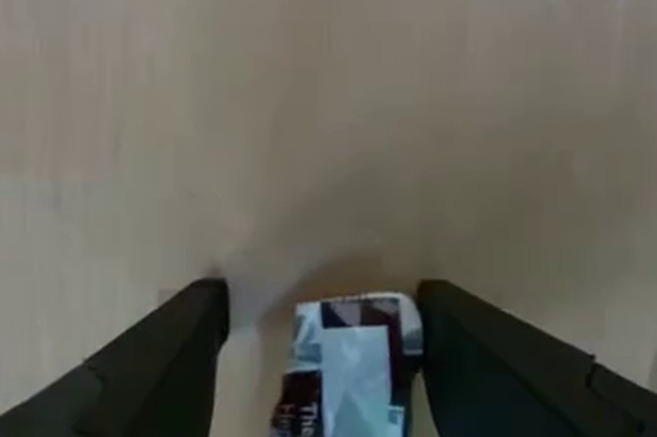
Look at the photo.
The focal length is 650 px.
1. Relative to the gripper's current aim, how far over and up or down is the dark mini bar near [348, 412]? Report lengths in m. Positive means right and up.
[0.003, -0.005]
